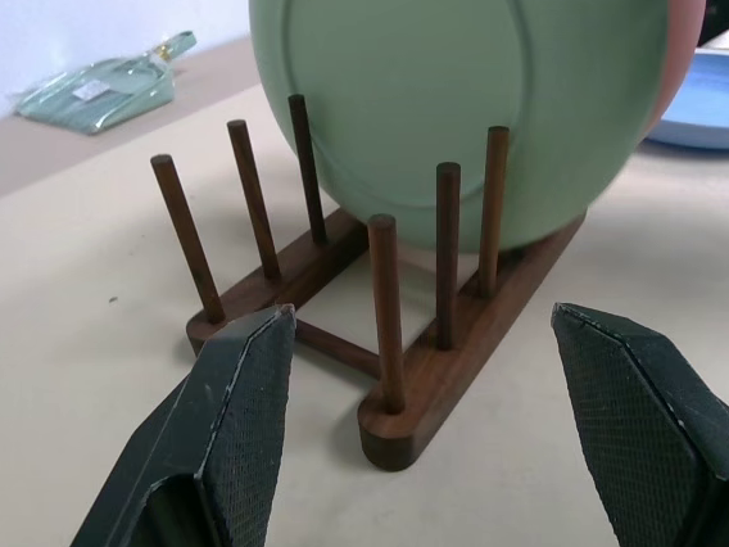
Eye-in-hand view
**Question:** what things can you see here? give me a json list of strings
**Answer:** ["wooden rack", "green plate", "pink dish", "blue dish", "small dustpan", "table", "gripper fingers"]

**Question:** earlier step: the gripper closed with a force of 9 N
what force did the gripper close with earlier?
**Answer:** it closed with a force of 9 N.

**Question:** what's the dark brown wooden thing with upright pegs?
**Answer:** a dish rack

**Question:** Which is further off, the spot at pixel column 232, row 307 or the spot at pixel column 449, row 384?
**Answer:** spot at pixel column 232, row 307

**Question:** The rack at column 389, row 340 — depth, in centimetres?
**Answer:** 16.2

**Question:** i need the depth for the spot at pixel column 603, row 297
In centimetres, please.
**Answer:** 25.0

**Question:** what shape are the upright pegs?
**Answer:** thin cylinders

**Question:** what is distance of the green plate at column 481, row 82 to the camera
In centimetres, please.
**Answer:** 18.9

